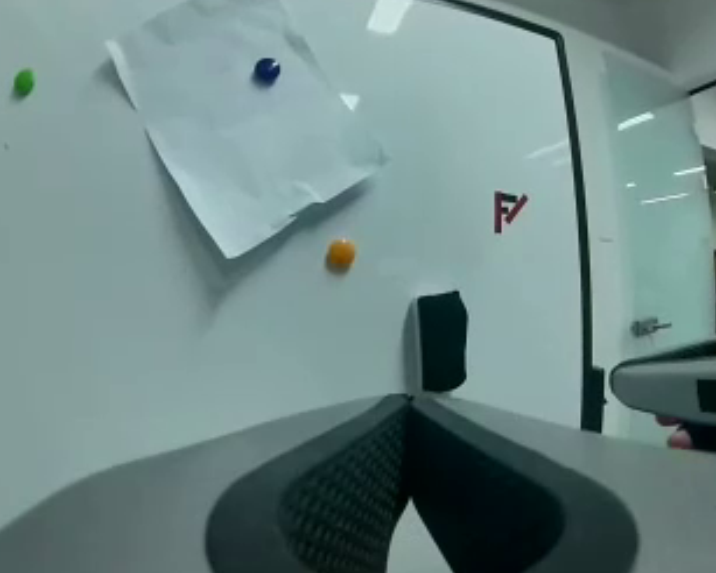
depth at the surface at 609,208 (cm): 132.9
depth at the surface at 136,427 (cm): 35.6
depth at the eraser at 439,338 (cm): 39.0
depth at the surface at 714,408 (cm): 13.2
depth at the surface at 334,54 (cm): 37.6
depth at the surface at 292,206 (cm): 36.0
